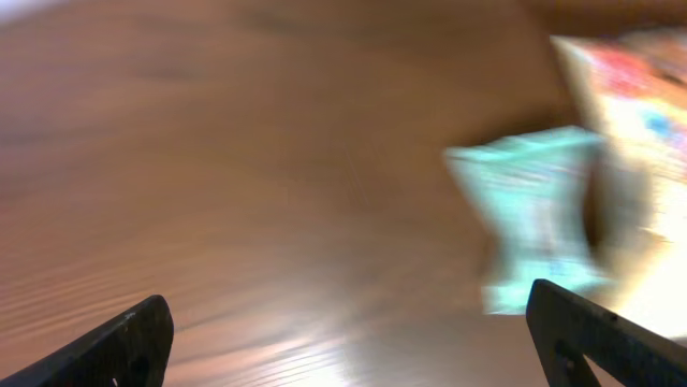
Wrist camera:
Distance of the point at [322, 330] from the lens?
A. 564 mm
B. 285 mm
B
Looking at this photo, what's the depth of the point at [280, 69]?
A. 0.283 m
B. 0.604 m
A
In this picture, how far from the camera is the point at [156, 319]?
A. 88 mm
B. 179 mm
A
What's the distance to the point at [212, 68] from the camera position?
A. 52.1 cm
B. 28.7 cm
B
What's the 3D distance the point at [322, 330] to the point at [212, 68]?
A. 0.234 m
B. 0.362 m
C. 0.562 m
A
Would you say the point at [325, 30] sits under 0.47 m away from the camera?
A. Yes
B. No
A
